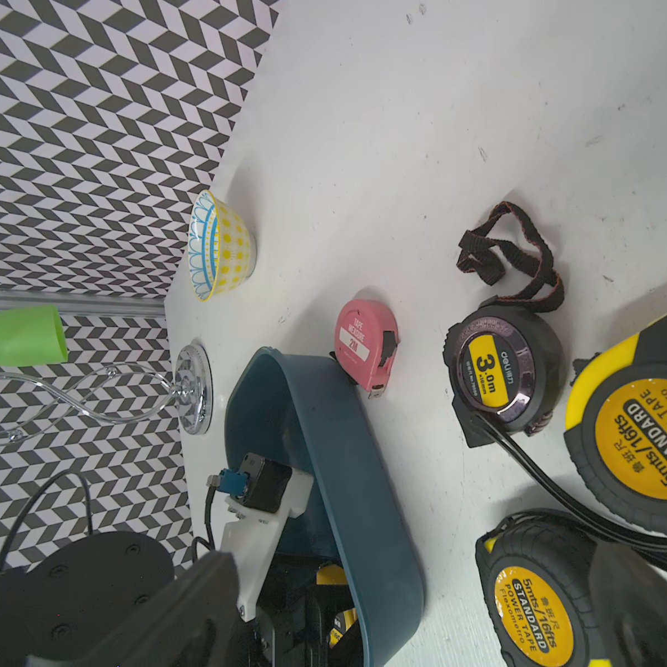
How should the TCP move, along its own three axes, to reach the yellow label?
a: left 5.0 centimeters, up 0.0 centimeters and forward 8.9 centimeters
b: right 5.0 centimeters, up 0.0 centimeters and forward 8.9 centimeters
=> b
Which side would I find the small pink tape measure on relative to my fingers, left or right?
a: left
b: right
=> a
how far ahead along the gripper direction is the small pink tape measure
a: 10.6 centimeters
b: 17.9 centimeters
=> b
